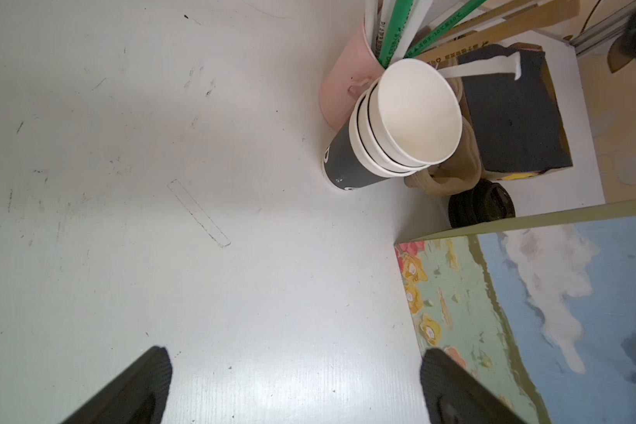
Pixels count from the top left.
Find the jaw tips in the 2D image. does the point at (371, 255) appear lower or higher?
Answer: Higher.
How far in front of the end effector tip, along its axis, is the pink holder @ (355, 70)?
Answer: 247 mm.
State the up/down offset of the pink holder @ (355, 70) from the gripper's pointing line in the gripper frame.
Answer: Up by 93 mm.
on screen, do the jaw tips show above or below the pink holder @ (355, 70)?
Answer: Below.
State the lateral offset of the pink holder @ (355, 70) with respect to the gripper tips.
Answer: Right by 63 mm.
